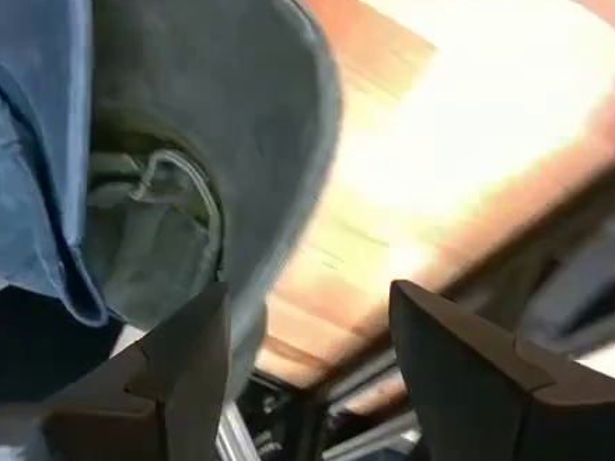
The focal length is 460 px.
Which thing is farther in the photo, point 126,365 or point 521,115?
point 521,115

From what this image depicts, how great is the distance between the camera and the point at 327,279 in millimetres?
258

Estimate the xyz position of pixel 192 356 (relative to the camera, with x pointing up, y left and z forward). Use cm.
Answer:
(-2.0, 1.8, 7.1)

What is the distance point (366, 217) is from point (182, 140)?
93mm

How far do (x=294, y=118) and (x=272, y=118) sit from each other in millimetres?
11

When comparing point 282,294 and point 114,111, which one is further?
point 282,294

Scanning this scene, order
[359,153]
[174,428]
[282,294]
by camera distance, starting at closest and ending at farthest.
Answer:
1. [174,428]
2. [359,153]
3. [282,294]

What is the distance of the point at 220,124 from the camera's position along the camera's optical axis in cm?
18.5

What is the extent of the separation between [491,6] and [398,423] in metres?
0.251

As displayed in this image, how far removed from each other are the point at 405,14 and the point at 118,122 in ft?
0.428

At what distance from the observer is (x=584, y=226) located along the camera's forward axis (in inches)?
7.17

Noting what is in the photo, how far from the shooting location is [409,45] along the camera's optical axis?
162mm

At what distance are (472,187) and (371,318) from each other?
11.0cm

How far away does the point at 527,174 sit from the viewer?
18.8cm

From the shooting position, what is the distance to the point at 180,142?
20.2 cm

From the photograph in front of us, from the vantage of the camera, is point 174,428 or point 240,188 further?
point 240,188

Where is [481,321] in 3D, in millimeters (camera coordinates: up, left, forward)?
(-17, -31, 85)

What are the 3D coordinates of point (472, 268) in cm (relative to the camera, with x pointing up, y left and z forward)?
(-1.8, -8.0, 22.9)

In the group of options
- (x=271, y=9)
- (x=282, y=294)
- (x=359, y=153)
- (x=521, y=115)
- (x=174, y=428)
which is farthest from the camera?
(x=282, y=294)

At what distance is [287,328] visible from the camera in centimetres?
30.2

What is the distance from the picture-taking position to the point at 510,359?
0.229 feet

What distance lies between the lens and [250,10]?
148mm

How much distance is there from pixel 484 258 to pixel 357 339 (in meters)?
0.105
